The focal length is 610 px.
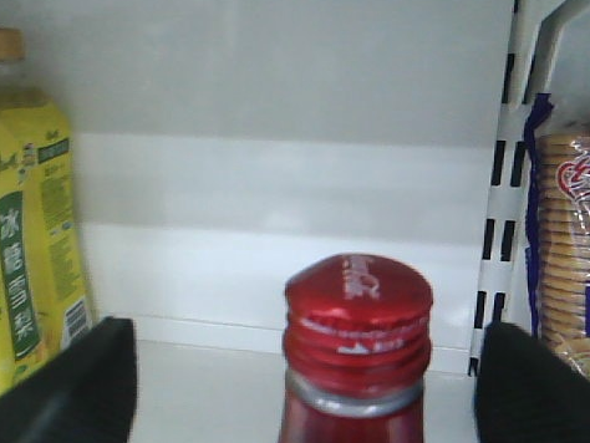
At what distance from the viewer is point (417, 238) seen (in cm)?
39.2

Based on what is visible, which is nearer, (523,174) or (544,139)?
(544,139)

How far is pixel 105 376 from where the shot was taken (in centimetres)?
10.2

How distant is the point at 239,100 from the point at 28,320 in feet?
0.582

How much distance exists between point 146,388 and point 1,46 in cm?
22.5

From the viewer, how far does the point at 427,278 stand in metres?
0.401

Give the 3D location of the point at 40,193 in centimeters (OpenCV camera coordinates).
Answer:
(-14.9, -1.7, 36.8)

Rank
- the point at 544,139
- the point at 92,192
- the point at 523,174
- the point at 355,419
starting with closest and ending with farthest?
1. the point at 355,419
2. the point at 544,139
3. the point at 523,174
4. the point at 92,192

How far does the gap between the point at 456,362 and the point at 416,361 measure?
12.93 inches

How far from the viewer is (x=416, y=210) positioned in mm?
386

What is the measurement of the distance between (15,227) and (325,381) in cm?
28.1

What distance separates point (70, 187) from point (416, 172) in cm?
22.4

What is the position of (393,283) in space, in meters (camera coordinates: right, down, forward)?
(0.018, 0.011, 0.111)

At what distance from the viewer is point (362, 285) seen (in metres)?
0.110

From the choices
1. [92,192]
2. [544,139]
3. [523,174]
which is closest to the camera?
[544,139]

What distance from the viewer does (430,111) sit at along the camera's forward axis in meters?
0.363

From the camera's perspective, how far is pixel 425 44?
350mm

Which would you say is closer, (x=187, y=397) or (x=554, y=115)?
(x=554, y=115)

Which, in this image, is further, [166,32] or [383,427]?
[166,32]

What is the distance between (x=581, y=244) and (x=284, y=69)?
0.194 m

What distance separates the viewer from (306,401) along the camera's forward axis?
0.112m

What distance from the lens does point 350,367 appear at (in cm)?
10.5

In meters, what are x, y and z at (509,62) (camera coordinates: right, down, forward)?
(0.122, -0.090, 0.347)
